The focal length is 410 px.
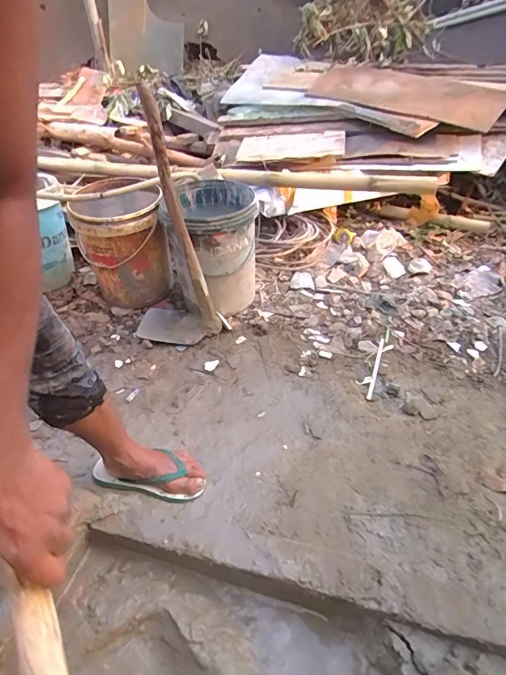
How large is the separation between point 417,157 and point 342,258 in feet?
1.83

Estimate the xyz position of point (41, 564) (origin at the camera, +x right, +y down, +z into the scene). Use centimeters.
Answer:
(-18.9, 20.3, 37.1)

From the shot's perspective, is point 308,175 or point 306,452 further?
point 308,175

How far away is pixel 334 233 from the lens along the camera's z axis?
1.78 m

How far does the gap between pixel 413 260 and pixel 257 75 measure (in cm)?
137.8

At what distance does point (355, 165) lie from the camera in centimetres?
177.2

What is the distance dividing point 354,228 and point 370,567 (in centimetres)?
143.8

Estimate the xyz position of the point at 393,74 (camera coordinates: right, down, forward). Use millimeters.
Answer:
(672, -1261, 1984)

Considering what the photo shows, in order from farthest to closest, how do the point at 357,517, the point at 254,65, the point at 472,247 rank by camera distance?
the point at 254,65 > the point at 472,247 > the point at 357,517

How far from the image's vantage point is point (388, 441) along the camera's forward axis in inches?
42.19

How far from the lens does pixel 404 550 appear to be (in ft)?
2.78

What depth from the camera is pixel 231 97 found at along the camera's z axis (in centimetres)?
219.7

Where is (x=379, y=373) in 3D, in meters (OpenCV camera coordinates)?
(0.377, 0.107, 1.232)

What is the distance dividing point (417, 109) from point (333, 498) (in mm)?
1761

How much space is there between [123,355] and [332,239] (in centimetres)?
101.2

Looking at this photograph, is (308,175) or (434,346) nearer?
(434,346)

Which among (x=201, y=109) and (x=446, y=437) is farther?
(x=201, y=109)

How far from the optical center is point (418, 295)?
148.6 cm

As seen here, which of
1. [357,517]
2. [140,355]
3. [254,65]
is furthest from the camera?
[254,65]

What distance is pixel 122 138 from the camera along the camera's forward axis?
90.54 inches

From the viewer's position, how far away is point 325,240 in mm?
1707

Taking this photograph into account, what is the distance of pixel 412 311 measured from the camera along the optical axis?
142.1 cm

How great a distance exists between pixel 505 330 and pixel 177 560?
1.21 m
